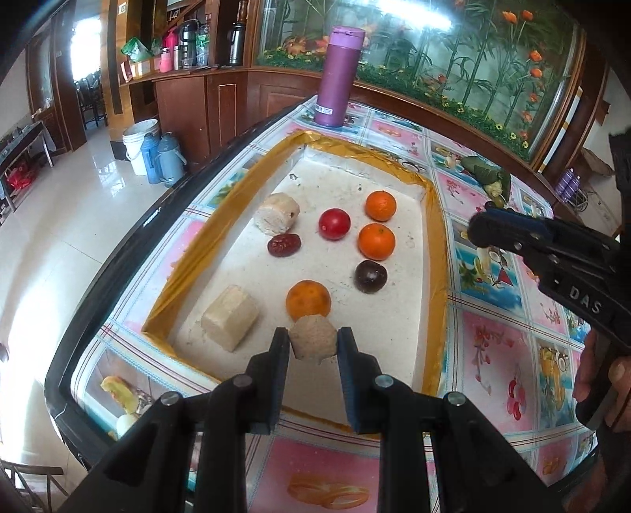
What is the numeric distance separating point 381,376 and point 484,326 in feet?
0.669

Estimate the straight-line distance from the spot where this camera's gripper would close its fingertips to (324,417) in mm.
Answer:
64

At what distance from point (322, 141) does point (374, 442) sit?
1.047 feet

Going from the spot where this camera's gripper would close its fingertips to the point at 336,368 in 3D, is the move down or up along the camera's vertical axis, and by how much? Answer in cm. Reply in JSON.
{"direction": "down", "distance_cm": 3.4}

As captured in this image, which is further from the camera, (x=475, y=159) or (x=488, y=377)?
(x=475, y=159)

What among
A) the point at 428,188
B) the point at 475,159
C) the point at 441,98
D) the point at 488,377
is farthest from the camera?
the point at 441,98

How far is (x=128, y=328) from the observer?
149 mm

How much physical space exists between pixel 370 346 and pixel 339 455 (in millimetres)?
86

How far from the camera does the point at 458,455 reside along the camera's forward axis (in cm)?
4.1

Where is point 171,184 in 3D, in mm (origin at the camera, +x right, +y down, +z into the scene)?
(-920, -578, 1328)

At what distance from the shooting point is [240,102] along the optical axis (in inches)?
44.52

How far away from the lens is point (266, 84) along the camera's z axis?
1.038 meters

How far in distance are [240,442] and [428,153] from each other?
0.563m

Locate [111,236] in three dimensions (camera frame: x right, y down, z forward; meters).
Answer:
(-1.201, -0.211, 1.077)

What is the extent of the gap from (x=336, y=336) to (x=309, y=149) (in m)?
0.257

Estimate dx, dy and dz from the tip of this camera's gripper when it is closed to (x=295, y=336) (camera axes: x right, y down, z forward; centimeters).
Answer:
(-0.8, -0.3, -1.5)

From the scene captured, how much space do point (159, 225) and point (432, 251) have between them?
0.918 ft

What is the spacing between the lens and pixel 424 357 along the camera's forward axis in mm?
167

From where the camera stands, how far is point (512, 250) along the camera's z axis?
4.49 inches

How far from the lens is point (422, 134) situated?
18.44 inches

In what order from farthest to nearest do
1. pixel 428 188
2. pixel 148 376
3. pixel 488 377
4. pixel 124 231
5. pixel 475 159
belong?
1. pixel 124 231
2. pixel 475 159
3. pixel 428 188
4. pixel 488 377
5. pixel 148 376

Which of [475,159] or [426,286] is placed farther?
[475,159]

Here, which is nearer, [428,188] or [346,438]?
[346,438]

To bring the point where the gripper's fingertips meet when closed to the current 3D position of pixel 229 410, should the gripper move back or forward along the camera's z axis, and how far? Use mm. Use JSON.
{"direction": "back", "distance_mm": 70}

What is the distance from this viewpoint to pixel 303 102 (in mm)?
465

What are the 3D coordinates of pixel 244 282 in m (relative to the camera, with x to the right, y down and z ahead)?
(-0.054, 0.008, 0.191)

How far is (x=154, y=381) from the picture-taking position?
0.131 meters
